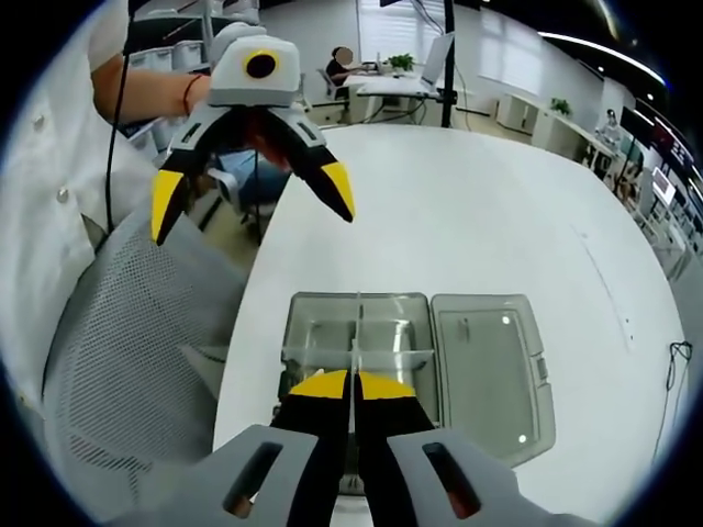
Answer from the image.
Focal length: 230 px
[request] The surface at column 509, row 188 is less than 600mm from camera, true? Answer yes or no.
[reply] yes
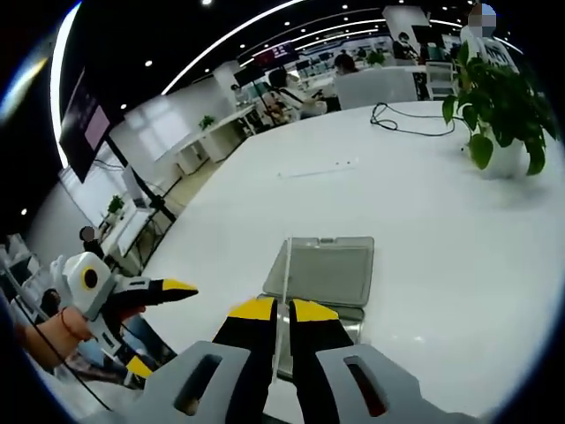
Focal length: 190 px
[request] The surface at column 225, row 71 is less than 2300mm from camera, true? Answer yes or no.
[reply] no
